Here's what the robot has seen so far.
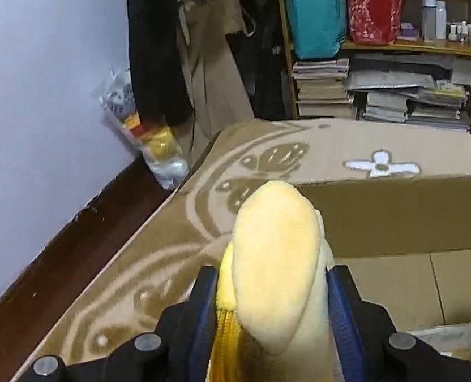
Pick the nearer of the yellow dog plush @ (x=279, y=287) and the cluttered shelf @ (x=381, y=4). The yellow dog plush is the nearer one.
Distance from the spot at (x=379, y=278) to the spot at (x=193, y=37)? I get 0.958 metres.
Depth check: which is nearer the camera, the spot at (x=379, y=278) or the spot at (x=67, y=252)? the spot at (x=379, y=278)
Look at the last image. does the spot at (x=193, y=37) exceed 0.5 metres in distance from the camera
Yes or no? Yes.
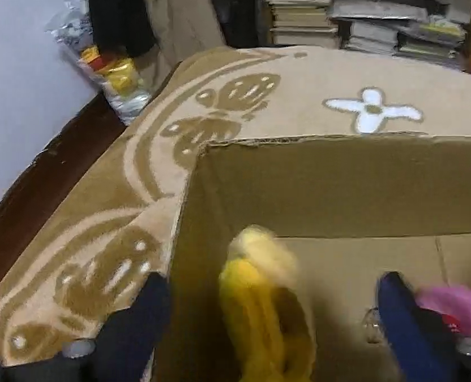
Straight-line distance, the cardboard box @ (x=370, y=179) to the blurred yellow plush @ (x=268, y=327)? About 0.108 metres apart.
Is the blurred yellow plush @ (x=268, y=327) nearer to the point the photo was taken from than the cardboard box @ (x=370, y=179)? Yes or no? Yes.
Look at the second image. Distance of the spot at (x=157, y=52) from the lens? Maybe 1.016 metres.
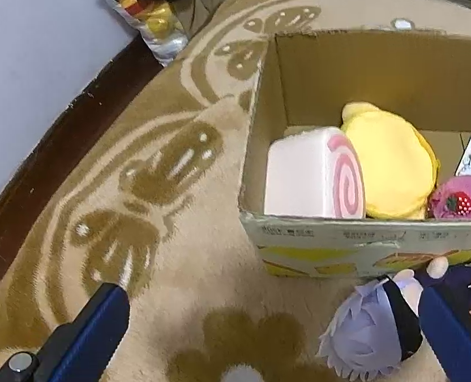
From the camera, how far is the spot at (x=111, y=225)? The spot at (x=111, y=225) sits about 0.313 metres away.
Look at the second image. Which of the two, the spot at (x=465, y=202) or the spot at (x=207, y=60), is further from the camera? The spot at (x=207, y=60) lies farther out.
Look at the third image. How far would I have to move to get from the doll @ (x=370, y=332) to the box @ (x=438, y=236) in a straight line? About 0.066 metres apart.
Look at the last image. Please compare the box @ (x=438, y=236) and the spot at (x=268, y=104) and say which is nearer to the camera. The nearer one is the box @ (x=438, y=236).
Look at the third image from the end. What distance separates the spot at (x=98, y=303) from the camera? Depth: 0.394 metres.
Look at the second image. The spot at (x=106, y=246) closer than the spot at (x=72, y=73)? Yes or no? Yes.
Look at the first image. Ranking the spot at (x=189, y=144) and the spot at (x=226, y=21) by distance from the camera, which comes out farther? The spot at (x=189, y=144).
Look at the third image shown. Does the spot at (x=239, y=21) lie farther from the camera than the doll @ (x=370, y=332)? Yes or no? Yes.
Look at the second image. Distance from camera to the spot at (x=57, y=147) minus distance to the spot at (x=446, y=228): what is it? The spot at (x=57, y=147) sits 0.853 metres further back.
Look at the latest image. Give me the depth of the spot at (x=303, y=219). It's roughly 0.152 metres from the lens.
